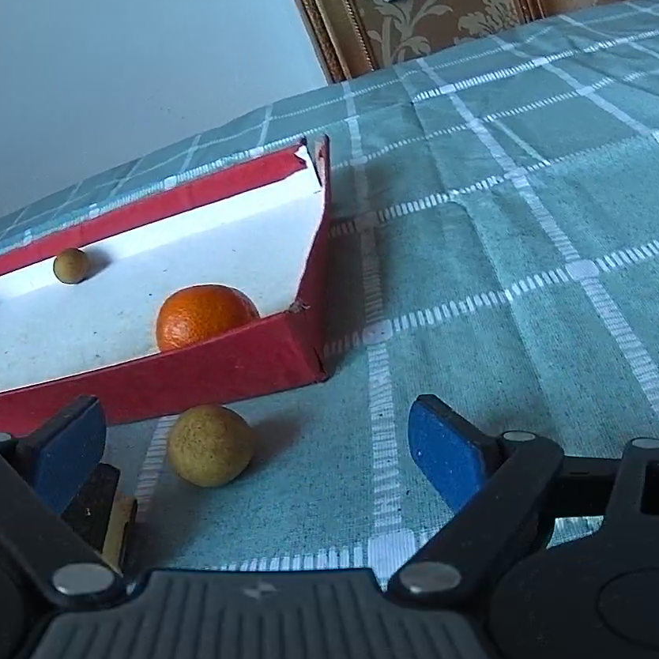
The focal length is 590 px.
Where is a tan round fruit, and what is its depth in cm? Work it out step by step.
Pixel: (208, 441)
Endpoints: (167, 446), (253, 446)
Apparent size = 253 - 167 = 86 px
Actual size ~ 2.8 cm
Distance = focal length * actual size / apparent size = 590 * 2.8 / 86 = 19.2 cm
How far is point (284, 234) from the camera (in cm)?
34.3
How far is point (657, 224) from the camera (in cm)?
21.1
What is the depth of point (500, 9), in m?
0.847
